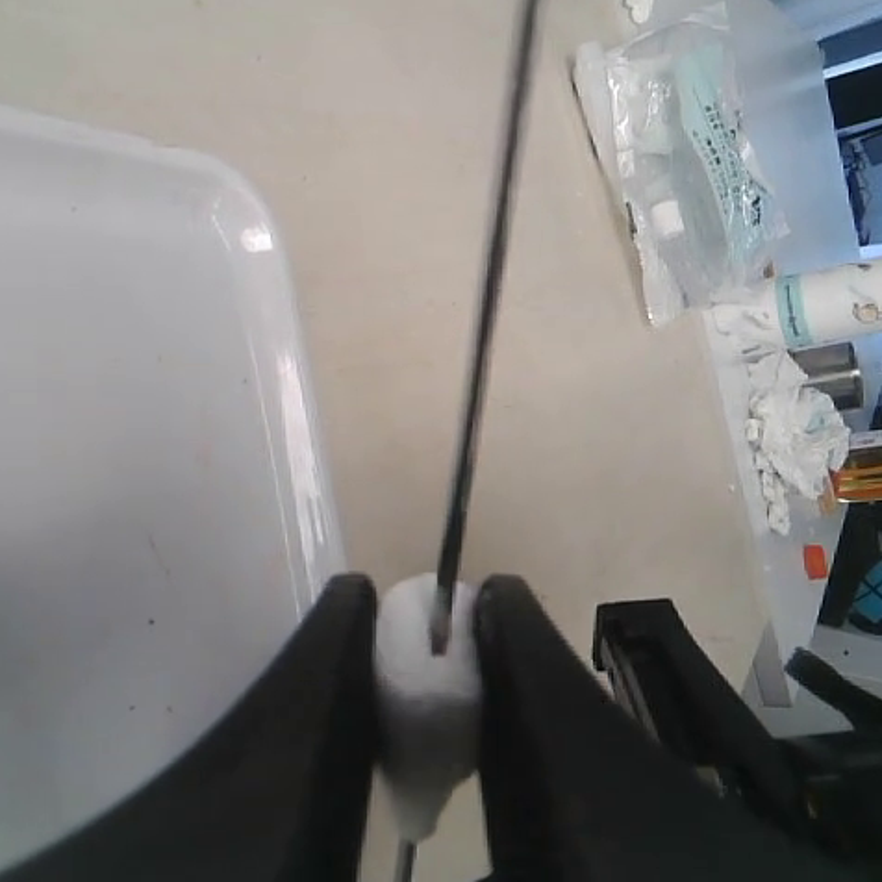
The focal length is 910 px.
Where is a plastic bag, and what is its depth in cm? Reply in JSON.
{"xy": [658, 95], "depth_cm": 67.9}
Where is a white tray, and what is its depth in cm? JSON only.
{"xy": [82, 516], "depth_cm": 23.3}
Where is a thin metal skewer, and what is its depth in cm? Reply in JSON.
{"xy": [523, 56], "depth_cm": 53.3}
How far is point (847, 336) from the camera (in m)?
0.815
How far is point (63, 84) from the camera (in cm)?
26.0
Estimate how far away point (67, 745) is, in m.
0.218
